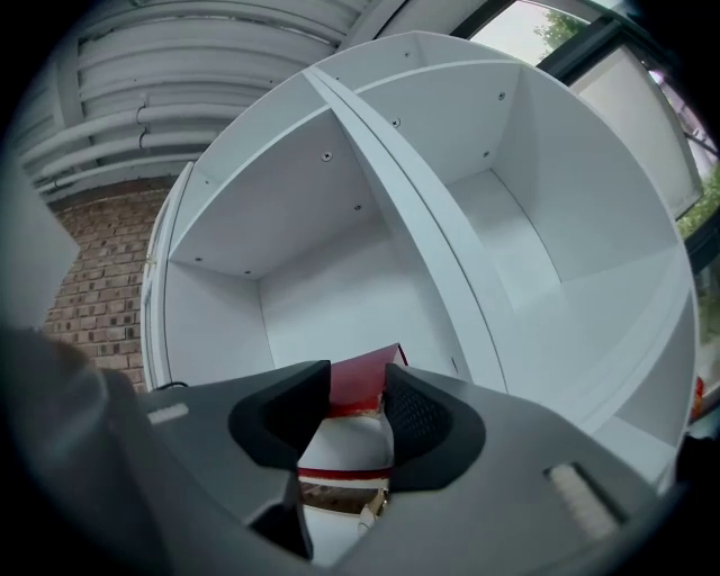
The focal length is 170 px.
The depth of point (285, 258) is 40.0cm.
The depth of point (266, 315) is 42.3cm.
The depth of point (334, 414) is 8.8cm.
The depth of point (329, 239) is 38.9cm.
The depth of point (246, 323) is 37.1cm.
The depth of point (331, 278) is 37.3cm.
